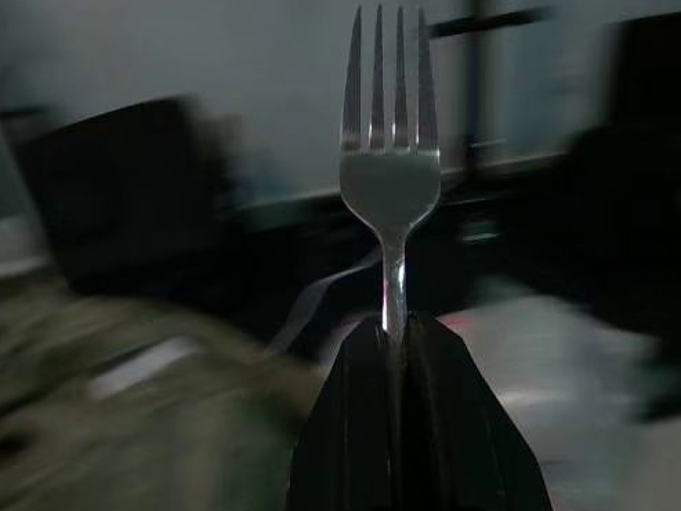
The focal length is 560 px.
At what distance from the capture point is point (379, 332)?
9.3cm

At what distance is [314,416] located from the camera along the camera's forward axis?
3.06 inches

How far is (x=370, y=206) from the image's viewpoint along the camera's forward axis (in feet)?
0.387

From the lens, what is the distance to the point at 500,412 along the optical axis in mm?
80

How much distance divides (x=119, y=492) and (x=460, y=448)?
0.547 m

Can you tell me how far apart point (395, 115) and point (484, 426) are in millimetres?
80

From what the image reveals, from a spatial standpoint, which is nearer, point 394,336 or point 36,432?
point 394,336

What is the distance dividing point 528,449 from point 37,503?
0.596m

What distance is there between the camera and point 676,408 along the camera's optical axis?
961 mm

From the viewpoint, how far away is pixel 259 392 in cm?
61.3

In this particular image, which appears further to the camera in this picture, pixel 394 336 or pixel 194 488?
pixel 194 488

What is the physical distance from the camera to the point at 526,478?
7.0cm

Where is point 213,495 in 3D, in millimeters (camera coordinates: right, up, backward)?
(-121, -227, -528)

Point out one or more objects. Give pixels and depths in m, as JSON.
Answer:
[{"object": "silver fork", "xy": [390, 187], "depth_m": 0.119}]

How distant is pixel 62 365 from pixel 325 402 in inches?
24.88

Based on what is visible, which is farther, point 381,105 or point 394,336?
point 381,105

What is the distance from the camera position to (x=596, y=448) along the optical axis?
858mm

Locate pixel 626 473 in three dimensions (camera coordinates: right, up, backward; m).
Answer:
(0.445, -0.339, -0.880)
